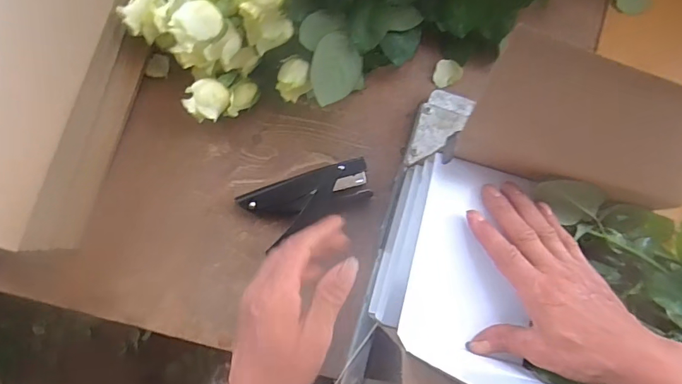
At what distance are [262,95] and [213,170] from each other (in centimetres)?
10.7

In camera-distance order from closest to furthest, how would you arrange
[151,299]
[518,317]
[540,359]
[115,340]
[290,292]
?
[290,292] → [540,359] → [518,317] → [151,299] → [115,340]

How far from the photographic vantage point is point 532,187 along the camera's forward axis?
0.423 metres

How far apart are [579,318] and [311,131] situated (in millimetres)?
343

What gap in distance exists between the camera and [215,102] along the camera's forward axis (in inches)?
19.34

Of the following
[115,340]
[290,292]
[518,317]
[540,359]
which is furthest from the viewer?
[115,340]

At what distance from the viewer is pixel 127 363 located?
114.6 cm

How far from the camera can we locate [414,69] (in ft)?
1.883

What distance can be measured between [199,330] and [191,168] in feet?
0.616

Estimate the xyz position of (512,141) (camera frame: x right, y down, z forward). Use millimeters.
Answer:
(148, -44, 391)

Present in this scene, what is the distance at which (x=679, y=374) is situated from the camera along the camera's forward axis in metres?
0.321

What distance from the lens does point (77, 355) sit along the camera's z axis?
113.6 cm

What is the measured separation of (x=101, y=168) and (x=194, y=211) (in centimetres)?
11.1

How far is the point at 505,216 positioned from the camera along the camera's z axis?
0.401 meters

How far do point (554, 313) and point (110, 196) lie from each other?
18.59 inches

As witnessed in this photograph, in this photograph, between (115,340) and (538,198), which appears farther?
(115,340)

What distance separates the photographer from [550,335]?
1.154ft

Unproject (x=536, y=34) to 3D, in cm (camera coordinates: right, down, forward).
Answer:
(14.3, -11.5, 33.1)

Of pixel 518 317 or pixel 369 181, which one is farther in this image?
pixel 369 181

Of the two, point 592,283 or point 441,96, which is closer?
point 592,283

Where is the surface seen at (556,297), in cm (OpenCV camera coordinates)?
(17.1, 8.3, 35.9)

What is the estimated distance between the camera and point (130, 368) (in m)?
1.147

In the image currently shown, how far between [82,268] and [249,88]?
27.8 cm
